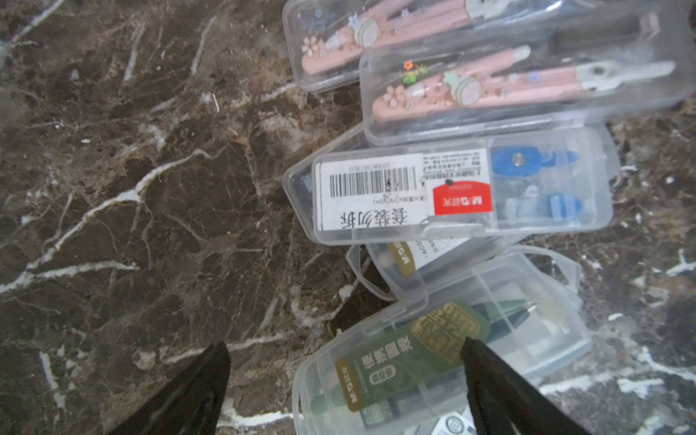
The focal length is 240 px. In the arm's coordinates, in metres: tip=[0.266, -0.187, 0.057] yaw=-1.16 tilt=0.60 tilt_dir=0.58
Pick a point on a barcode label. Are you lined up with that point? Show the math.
Barcode label: pixel (397, 178)
Going straight down, the gripper lands at: (351, 331)
Gap right in the image ≈ 0.022 m
Gap up in the image ≈ 0.067 m
Image right, in the arm's axes = (cos(yaw), sin(yaw)) = (cos(-1.16), sin(-1.16)) = (0.399, -0.917)
Image up, in the arm's axes = (-sin(yaw), cos(yaw)) = (0.917, 0.399)
Move = gap right × image right + gap up × image up = 0.022 × (0.399, -0.917) + 0.067 × (0.917, 0.399) = (0.070, 0.007) m
Target = tip + move = (0.266, -0.187) + (0.070, 0.007) = (0.336, -0.180) m
Length of the move = √(0.070² + 0.007²) = 0.070 m
Lined up (within 0.02 m)? 0.070 ≥ 0.02, so no
